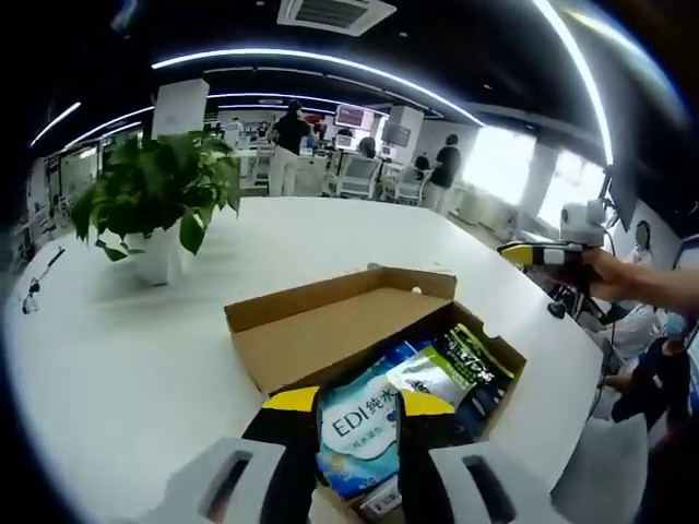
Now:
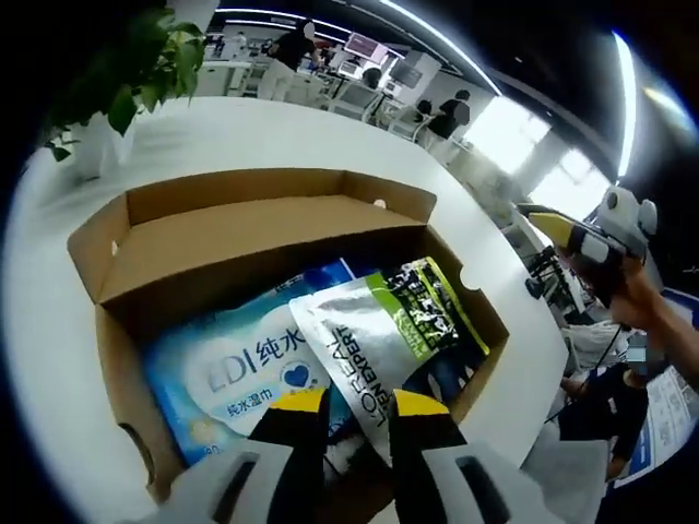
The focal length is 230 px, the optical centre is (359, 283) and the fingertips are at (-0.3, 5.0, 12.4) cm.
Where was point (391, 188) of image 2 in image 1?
[422, 276]
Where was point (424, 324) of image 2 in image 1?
[464, 369]
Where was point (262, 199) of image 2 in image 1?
[330, 303]
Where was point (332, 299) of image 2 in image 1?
[408, 367]
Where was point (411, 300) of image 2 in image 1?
[453, 357]
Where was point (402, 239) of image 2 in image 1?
[439, 315]
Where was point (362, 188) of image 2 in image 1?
[399, 279]
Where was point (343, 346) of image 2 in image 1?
[419, 392]
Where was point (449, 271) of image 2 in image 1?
[475, 329]
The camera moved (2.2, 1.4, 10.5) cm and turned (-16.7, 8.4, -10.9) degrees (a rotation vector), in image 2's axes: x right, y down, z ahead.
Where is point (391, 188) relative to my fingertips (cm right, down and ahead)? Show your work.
Match in image 1: (422, 276)
Lens distortion: too large to triangulate
Estimated depth ≈ 27.3 cm
Right of the camera ≈ 4.0 cm
Down from the camera ≈ -12.1 cm
From the fingertips = (right, down, depth) - fingertips = (4.0, -12.1, 27.3) - (-0.3, 5.0, 12.4) = (4.3, -17.1, 14.9) cm
Between the fingers? no
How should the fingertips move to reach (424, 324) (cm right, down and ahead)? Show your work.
Match in image 1: (464, 369)
Lens distortion: too large to triangulate
Estimated depth ≈ 17.0 cm
Right of the camera ≈ 5.0 cm
Down from the camera ≈ 3.2 cm
From the fingertips = (right, down, depth) - fingertips = (5.0, 3.2, 17.0) - (-0.3, 5.0, 12.4) = (5.3, -1.8, 4.6) cm
Between the fingers? no
